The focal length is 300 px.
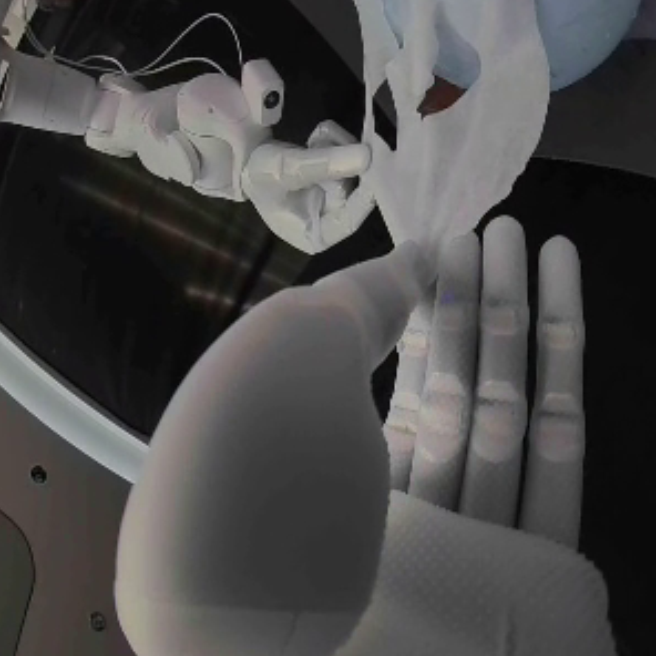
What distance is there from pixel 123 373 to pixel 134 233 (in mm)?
518

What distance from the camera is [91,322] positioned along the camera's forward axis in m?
1.119

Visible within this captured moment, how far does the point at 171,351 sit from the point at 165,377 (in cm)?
11.6

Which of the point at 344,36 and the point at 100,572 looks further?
the point at 100,572

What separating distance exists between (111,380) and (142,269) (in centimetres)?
47.5

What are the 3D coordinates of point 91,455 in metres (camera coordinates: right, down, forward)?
(-1.040, 0.426, 1.054)

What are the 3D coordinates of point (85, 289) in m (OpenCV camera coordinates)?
(-1.045, -0.146, 1.071)

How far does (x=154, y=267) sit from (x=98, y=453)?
0.706m

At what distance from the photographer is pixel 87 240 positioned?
1.016 metres

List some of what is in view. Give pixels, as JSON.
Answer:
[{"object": "mask", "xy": [459, 116]}]

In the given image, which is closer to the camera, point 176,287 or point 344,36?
point 344,36

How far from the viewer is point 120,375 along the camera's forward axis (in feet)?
3.993

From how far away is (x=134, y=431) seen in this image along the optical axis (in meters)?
1.285

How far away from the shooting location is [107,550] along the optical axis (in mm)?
859

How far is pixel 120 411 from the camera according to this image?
126.8 cm

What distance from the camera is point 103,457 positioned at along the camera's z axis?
1.085 metres

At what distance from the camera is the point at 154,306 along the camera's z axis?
116.0cm
